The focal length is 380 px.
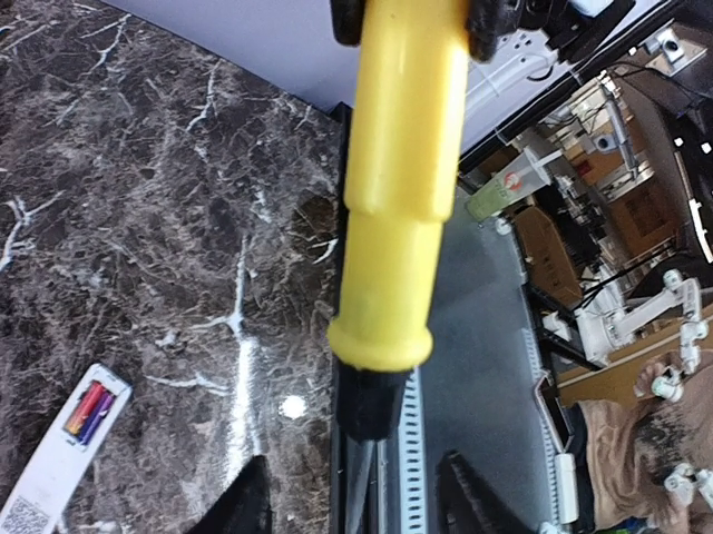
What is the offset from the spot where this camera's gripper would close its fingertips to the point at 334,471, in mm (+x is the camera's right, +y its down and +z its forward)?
(-14, 138, 235)

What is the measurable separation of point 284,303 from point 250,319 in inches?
1.84

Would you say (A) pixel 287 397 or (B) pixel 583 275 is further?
(B) pixel 583 275

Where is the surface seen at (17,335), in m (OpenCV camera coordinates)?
(-0.247, 0.050, 0.209)

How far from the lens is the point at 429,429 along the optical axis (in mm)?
422

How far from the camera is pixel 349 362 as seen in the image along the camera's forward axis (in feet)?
0.21

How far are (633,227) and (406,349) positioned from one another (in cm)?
536.9

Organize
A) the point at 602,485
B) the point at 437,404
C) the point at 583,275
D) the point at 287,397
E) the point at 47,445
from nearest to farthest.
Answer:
the point at 47,445 < the point at 287,397 < the point at 437,404 < the point at 602,485 < the point at 583,275

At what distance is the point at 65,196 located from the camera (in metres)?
0.28

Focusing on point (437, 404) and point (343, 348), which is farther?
point (437, 404)

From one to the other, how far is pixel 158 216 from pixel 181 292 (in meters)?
0.08

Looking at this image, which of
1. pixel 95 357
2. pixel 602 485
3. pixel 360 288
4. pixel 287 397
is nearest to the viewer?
pixel 360 288

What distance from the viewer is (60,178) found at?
282mm

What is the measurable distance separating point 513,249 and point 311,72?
602 mm

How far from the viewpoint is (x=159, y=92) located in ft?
1.34

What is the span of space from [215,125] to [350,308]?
1.499ft

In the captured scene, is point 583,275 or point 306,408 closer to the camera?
point 306,408

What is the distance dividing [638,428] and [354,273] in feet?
3.44

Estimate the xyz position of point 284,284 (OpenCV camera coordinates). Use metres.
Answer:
(-0.066, 0.017, 0.399)

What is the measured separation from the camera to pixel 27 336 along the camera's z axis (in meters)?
0.21

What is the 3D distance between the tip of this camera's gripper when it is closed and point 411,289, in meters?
0.06

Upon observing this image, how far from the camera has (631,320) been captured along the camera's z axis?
794 mm

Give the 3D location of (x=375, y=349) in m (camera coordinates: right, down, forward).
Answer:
(0.005, 0.013, 0.062)

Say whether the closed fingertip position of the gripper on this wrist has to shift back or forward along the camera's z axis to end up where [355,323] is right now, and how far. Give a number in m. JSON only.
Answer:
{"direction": "back", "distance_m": 0.030}

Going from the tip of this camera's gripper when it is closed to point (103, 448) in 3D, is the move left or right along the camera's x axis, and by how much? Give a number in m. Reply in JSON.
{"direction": "left", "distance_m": 0.180}

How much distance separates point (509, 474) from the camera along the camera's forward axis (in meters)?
0.48

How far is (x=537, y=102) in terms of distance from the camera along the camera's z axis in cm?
63.4
